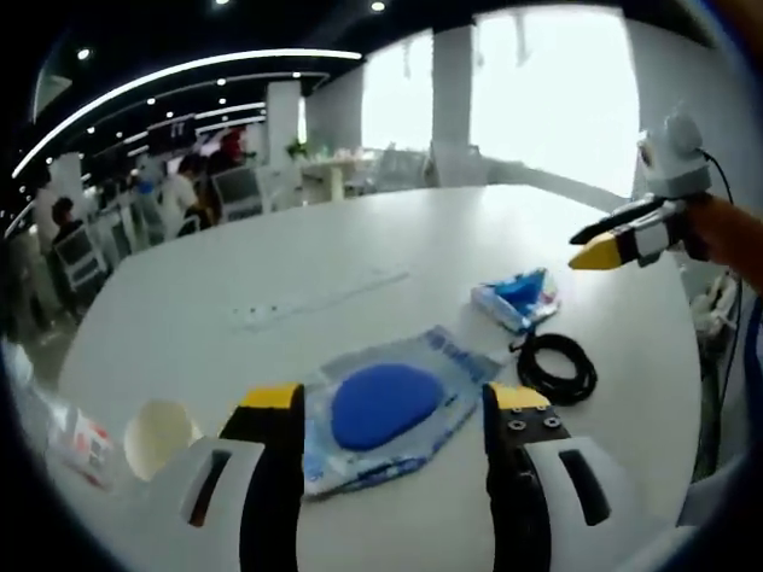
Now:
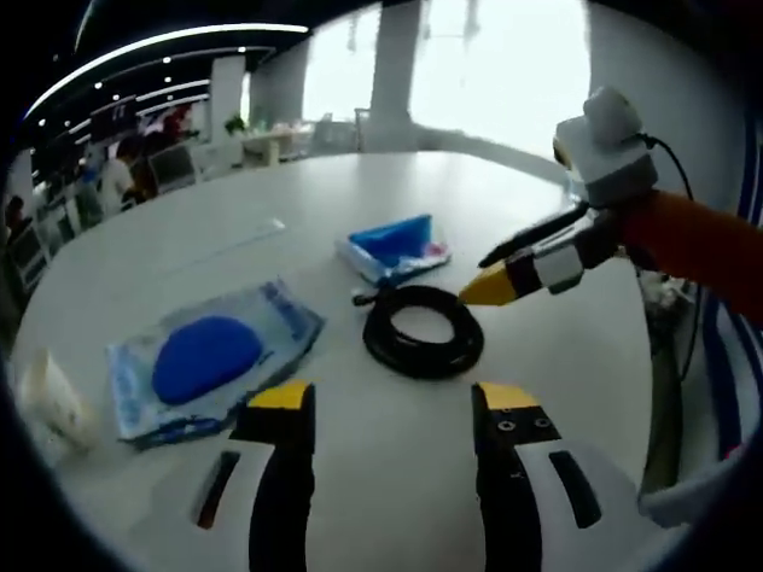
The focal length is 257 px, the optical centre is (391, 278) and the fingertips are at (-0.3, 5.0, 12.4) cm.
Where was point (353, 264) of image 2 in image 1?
[494, 314]
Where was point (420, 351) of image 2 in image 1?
[556, 386]
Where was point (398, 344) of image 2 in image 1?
[545, 382]
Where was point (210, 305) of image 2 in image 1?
[375, 353]
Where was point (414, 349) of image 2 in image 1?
[553, 385]
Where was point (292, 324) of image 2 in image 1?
[470, 369]
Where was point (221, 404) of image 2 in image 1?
[419, 444]
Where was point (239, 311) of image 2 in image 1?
[410, 359]
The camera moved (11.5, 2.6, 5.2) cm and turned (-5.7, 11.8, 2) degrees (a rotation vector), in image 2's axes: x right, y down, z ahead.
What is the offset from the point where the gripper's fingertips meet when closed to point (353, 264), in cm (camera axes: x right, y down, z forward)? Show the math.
Match in image 1: (494, 314)
Lens distortion: too large to triangulate
Estimated depth ≈ 30.9 cm
Right of the camera ≈ -4.7 cm
Down from the camera ≈ -1.6 cm
Offset = (right, down, depth) − fingertips = (-4.7, -1.6, 30.9) − (-0.3, 5.0, 12.4) = (-4.4, -6.6, 18.5) cm
Between the fingers? no
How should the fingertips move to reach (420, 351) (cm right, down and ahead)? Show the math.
Match in image 1: (556, 386)
Lens distortion: too large to triangulate
Estimated depth ≈ 20.4 cm
Right of the camera ≈ 2.4 cm
Down from the camera ≈ 6.0 cm
Offset = (right, down, depth) − fingertips = (2.4, 6.0, 20.4) − (-0.3, 5.0, 12.4) = (2.7, 1.0, 8.0) cm
Between the fingers? no
